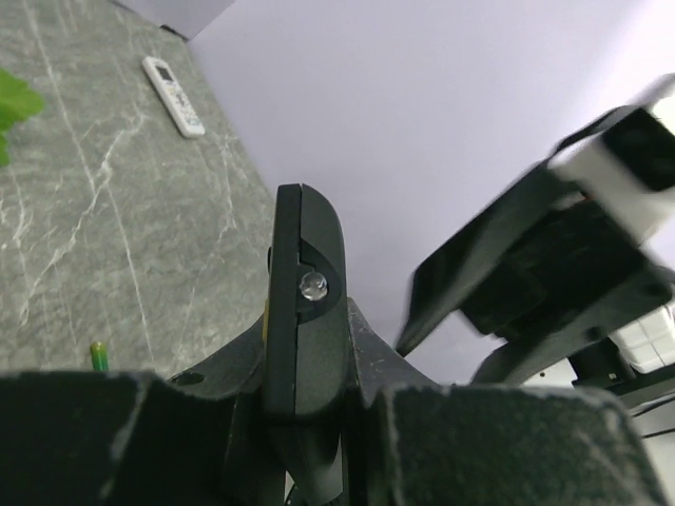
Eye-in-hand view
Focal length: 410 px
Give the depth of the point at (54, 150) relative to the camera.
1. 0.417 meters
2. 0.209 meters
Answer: 1
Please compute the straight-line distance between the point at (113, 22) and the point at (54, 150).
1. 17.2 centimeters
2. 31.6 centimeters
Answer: 2
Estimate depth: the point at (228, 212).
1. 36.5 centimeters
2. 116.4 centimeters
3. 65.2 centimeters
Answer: 3
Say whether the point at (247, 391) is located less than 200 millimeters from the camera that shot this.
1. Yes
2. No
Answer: 1
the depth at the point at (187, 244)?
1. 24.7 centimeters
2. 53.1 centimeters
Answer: 2
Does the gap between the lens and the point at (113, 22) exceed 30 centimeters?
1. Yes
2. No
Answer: 1
